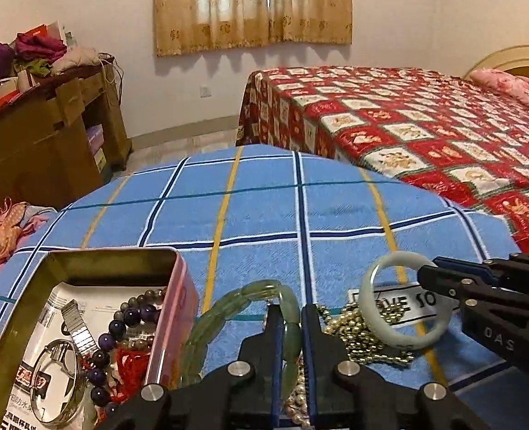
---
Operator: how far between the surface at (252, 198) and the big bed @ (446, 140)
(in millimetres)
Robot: about 404mm
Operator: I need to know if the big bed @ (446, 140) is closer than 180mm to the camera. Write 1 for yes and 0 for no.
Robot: 0
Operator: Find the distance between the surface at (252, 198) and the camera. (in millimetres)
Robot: about 300mm
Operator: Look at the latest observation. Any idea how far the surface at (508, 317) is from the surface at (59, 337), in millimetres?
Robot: about 316mm
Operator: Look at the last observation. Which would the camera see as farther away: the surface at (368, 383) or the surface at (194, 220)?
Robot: the surface at (194, 220)
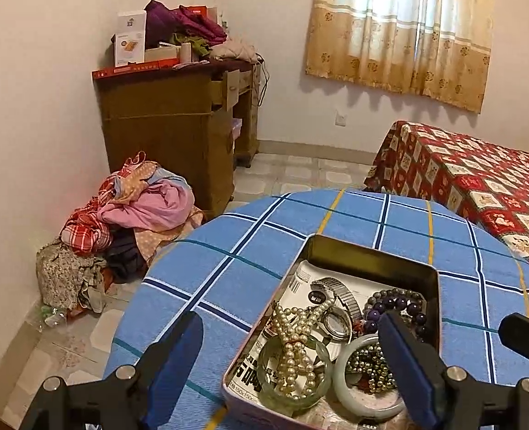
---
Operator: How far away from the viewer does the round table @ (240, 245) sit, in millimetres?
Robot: about 338mm
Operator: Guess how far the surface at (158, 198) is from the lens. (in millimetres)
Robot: about 1132mm
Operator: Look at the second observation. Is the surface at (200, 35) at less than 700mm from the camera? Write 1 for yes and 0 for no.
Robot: 0
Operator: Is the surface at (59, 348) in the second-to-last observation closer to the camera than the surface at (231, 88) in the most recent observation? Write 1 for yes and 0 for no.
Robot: 1
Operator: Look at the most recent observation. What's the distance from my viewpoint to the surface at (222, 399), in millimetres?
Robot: about 180mm
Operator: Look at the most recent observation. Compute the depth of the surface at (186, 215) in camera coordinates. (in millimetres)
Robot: about 1160mm
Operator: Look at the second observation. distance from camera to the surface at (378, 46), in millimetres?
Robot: about 1699mm
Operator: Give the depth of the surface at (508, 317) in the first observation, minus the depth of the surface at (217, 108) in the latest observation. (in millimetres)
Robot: -1055mm
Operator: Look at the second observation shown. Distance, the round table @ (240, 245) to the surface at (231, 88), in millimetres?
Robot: about 1001mm
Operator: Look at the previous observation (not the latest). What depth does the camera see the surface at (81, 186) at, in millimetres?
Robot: about 1076mm
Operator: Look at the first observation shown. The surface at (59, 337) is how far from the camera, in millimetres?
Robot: about 178mm
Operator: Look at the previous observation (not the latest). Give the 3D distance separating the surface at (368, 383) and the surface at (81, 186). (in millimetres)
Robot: about 1339mm
